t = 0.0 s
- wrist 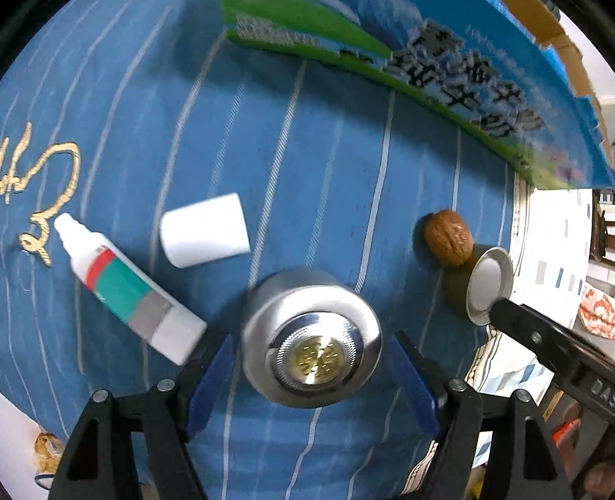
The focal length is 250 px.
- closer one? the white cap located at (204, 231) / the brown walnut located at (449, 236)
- The white cap
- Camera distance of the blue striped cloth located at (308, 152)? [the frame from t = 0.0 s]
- 14.3 centimetres
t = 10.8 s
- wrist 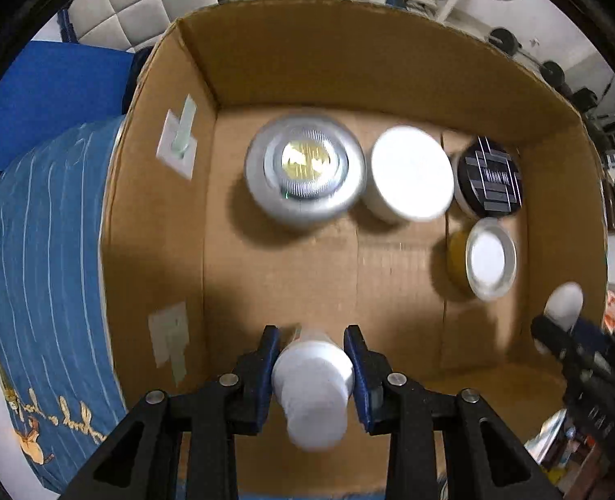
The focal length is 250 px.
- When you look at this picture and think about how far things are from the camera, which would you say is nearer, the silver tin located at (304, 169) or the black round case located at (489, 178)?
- The silver tin
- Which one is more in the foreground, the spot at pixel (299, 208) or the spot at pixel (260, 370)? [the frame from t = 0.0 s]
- The spot at pixel (260, 370)
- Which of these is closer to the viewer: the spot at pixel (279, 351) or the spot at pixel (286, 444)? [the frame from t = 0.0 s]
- The spot at pixel (279, 351)
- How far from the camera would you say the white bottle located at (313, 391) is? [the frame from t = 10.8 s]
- 6.9 centimetres
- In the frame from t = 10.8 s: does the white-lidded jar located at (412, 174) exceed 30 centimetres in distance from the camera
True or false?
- False
